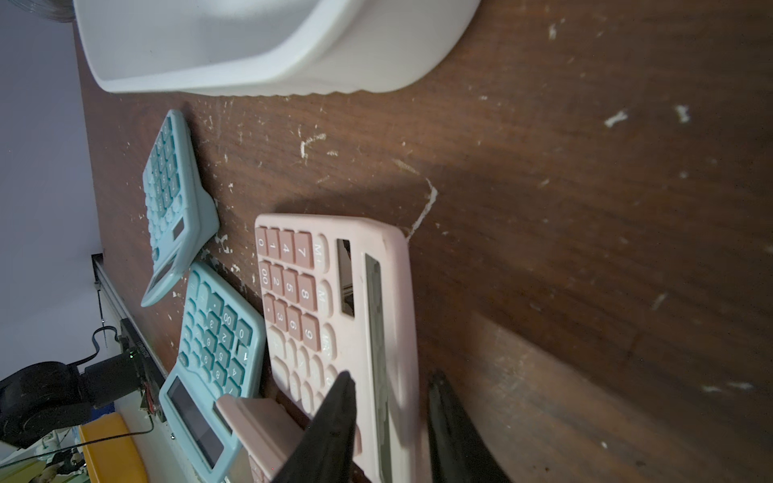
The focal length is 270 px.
If a depth image from this camera shows near things brighter, would the pale pink plastic calculator at (334, 264) appear brighter than the teal calculator at (183, 223)? -> yes
Does the teal calculator at (183, 223) lie within pixel columns width / 2 to width? -> no
If the image were rotated 180 degrees in its own plane, which side of the teal calculator at (183, 223) would the pale pink plastic calculator at (334, 264) be on, right or left? -> left
